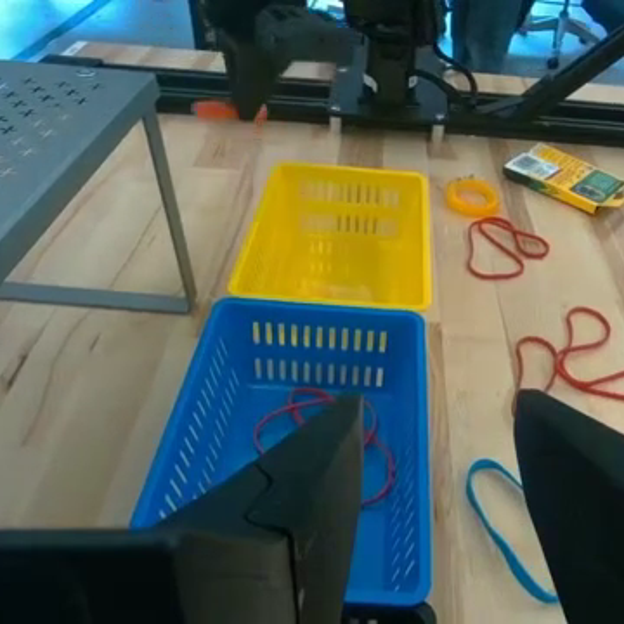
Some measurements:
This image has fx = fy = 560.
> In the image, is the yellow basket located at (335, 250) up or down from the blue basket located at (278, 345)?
Up
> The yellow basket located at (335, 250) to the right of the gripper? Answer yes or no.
No
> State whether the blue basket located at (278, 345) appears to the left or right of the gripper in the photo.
Left
